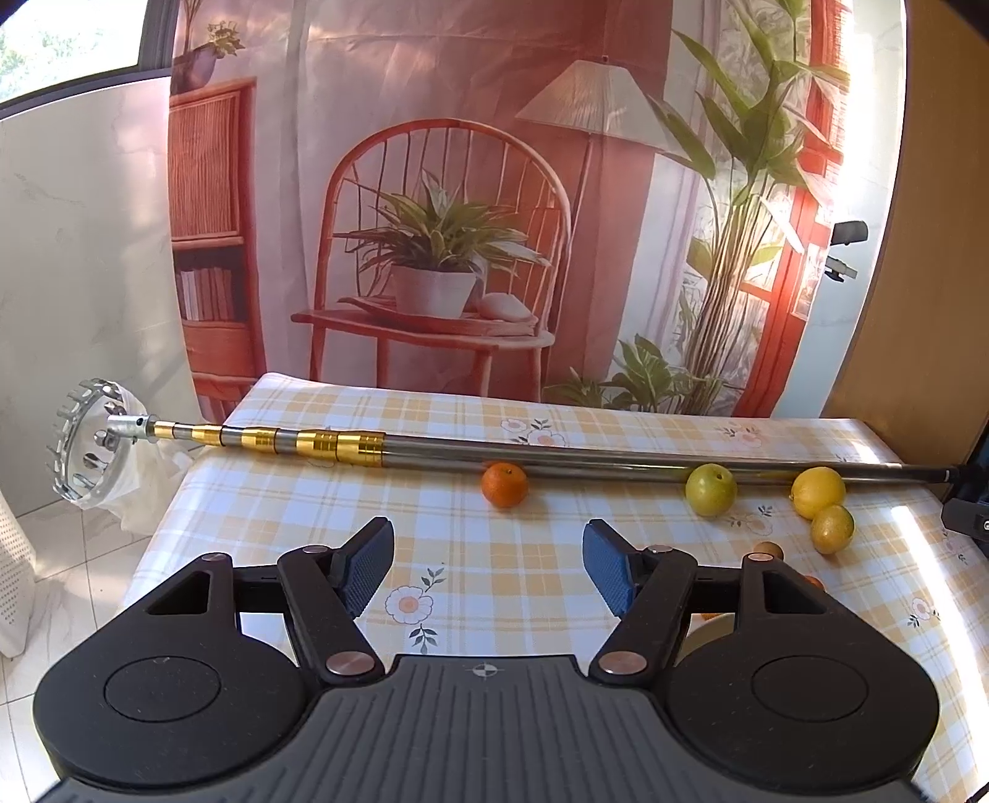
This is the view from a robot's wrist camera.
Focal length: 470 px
[INFO] true width of the small orange located at (x=502, y=483): 3.7 cm
[INFO] the long metal pole observed depth: 38.4 cm
[INFO] distance camera to the small lemon located at (x=819, y=486): 36.2 cm
